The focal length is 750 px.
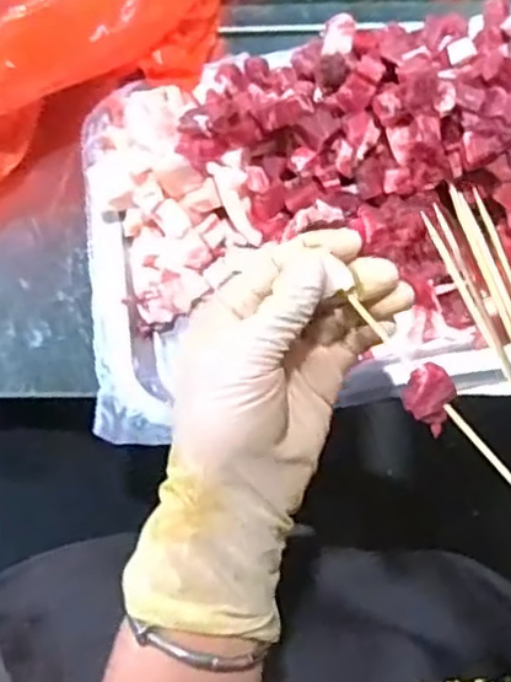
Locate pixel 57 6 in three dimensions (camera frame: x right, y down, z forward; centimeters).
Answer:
(-9.8, -17.2, 40.8)

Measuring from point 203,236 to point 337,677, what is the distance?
0.275 meters

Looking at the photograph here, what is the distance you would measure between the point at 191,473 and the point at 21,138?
0.260 m

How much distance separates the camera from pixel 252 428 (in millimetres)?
298

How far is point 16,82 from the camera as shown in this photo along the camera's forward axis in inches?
16.79

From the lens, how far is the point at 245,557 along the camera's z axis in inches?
12.27

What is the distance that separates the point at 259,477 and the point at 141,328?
0.146m

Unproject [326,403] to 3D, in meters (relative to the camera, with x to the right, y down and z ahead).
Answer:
(0.034, 0.029, 0.343)

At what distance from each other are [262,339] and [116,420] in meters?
0.133

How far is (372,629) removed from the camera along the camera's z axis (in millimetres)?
486

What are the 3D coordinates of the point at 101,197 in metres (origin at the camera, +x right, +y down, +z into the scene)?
(-0.081, -0.079, 0.434)

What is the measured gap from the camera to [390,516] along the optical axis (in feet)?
1.795

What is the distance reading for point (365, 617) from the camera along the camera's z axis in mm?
491

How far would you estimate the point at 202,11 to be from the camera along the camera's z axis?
46.6cm

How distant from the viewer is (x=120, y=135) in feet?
1.418

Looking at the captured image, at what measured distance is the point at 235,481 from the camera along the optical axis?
30.4cm

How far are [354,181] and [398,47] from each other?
0.247ft
